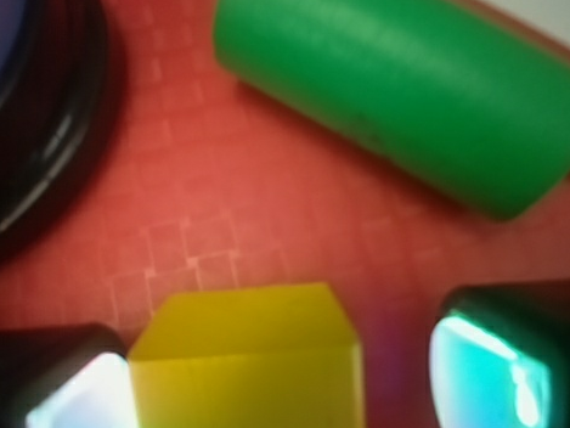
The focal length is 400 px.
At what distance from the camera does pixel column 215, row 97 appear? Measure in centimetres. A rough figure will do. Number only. 9
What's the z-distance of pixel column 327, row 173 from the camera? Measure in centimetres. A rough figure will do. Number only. 8
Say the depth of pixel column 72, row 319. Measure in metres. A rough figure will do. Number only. 0.08
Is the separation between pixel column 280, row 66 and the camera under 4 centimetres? No.
